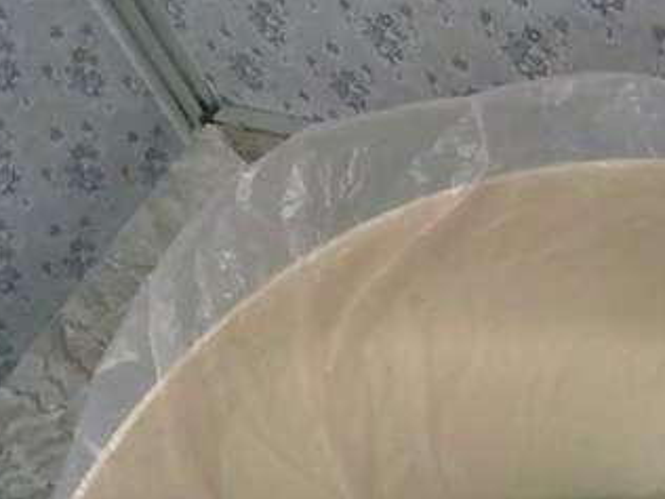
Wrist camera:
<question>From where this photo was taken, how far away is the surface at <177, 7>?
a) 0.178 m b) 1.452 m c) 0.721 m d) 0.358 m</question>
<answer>c) 0.721 m</answer>
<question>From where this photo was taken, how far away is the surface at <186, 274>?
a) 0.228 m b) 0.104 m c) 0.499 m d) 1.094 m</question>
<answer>a) 0.228 m</answer>
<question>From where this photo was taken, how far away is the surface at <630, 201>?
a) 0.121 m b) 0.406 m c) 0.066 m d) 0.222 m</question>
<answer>d) 0.222 m</answer>
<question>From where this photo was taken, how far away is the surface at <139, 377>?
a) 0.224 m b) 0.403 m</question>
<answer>a) 0.224 m</answer>
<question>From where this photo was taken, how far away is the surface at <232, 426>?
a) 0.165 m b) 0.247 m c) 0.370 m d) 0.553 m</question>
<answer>b) 0.247 m</answer>
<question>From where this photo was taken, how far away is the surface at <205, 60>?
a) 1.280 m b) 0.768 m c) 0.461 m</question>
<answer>b) 0.768 m</answer>
